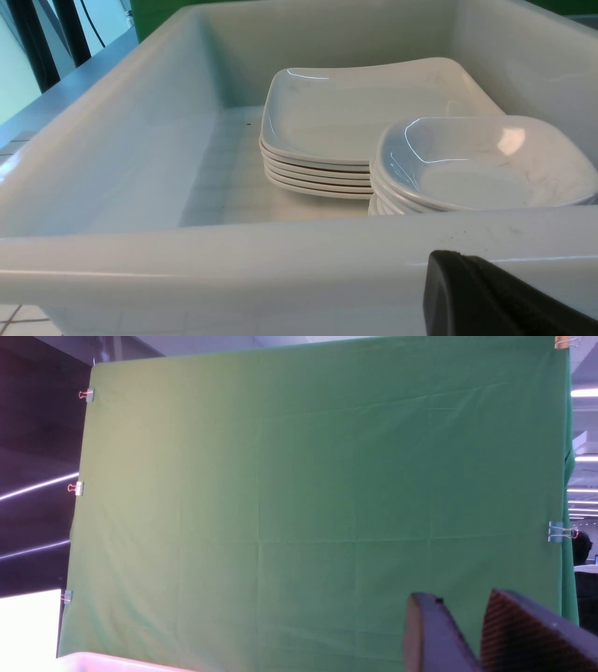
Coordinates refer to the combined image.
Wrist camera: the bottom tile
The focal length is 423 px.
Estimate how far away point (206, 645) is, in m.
0.840
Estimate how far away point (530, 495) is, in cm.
69.8
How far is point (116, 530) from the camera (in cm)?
92.4
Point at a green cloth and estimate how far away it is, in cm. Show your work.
Position in the image: (303, 499)
Edge pixels: (75, 503), (566, 503)
Size in pixels = 566 − 75 = 491 px
Real size ≈ 97.6 cm
Distance = focal length × real size ÷ size in pixels = 423 × 97.6 ÷ 491 = 84.1 cm
